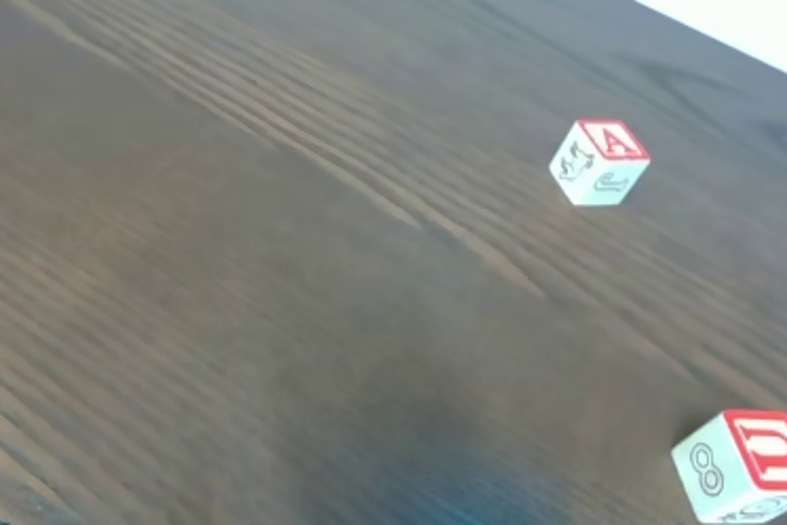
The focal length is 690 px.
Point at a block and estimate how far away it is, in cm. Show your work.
Location: (743, 462)
Opposite edges: (719, 417), (771, 520)
Size in pixels = √((771 - 719)² + (520 - 417)²) = 115 px
Actual size ≈ 4.1 cm
Depth = focal length · actual size / size in pixels = 690 · 4.1 / 115 = 24.6 cm
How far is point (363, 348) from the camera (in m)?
0.258
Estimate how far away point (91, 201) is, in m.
0.270
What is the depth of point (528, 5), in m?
0.467
